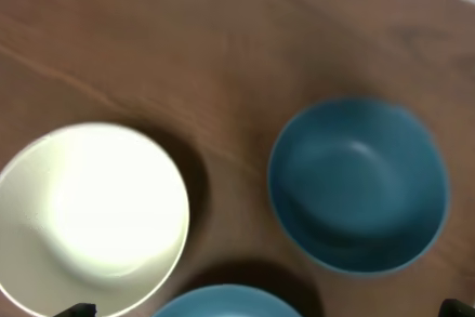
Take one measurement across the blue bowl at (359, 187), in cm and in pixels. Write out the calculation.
True size ≈ 16.8 cm
Edge pixels: (358, 98), (358, 274)
Size in pixels = 274 − 98 = 176 px
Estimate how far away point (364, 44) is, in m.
0.432
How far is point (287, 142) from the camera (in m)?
0.348
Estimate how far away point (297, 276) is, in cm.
35.9
